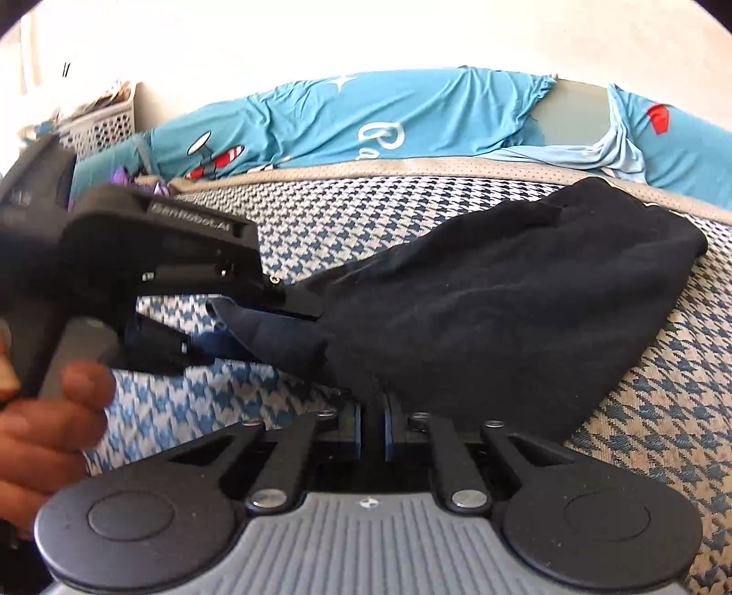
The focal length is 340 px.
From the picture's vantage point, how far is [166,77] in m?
0.597

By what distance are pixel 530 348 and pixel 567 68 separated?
0.560 m

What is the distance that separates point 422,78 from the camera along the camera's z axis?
0.448m

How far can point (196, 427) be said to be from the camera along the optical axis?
0.600 ft

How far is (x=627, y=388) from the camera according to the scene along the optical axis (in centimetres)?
16.4

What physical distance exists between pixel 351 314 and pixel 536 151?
0.403 m

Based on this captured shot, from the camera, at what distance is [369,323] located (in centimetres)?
23.4

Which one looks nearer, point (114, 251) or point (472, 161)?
point (114, 251)

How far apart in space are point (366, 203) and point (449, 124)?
0.688ft

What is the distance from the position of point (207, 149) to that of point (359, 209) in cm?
44.4

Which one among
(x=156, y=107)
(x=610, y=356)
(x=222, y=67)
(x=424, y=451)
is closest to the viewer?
(x=424, y=451)

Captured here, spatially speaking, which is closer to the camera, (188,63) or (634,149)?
(634,149)

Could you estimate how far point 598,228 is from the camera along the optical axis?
0.845 ft

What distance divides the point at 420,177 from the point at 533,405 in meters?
0.397

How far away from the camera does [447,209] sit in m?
0.374

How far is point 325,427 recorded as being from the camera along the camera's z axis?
94 mm

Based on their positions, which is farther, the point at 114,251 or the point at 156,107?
the point at 156,107

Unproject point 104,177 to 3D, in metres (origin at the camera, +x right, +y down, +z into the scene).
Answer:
(-0.570, -0.303, 0.528)

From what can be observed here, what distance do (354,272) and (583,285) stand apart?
0.180m

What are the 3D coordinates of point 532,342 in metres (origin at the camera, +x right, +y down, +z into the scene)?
(0.103, 0.016, 0.195)

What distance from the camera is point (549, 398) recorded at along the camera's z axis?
0.537 feet

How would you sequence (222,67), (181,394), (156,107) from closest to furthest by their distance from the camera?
1. (181,394)
2. (222,67)
3. (156,107)

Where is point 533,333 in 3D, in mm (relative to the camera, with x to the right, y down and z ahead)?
(106, 10, 200)
